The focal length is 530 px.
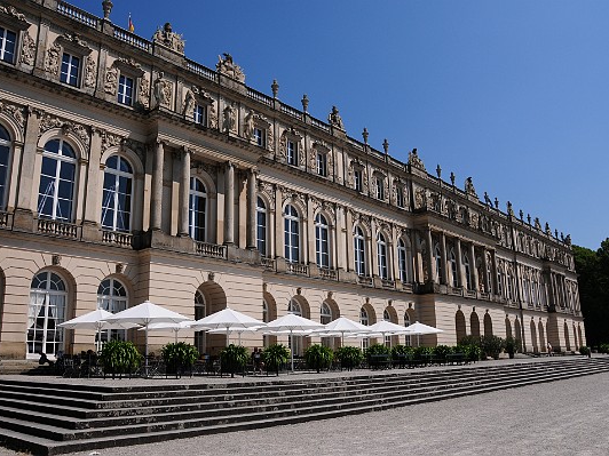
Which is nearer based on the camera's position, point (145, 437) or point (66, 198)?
point (145, 437)

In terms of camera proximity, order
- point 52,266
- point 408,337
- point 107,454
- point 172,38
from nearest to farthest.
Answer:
point 107,454 < point 52,266 < point 172,38 < point 408,337

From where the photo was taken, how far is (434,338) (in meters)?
39.5

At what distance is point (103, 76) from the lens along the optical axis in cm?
2308

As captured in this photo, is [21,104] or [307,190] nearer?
[21,104]

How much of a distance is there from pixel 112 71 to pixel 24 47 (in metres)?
3.66

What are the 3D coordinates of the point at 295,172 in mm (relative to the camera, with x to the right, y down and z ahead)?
(-507, -3329, 31570)

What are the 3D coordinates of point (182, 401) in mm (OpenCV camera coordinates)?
(-2786, 3978, 12195)

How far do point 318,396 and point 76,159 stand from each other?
14.2 m

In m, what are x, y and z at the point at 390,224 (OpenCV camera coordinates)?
(6.51, -0.26, 39.99)

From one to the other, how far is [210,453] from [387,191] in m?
33.0

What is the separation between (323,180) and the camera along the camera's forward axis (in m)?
33.3

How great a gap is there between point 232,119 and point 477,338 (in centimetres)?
2570

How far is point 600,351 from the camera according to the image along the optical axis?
2522 inches

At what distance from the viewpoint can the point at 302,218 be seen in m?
32.0

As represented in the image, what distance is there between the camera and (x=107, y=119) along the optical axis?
75.3 ft

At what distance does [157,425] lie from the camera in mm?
10626

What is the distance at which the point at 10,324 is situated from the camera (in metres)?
18.6

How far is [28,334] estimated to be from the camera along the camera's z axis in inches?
760

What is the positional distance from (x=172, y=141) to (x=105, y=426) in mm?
16085

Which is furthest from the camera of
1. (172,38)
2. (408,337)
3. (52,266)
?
(408,337)

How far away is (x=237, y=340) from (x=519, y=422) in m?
14.9

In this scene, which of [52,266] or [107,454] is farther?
[52,266]
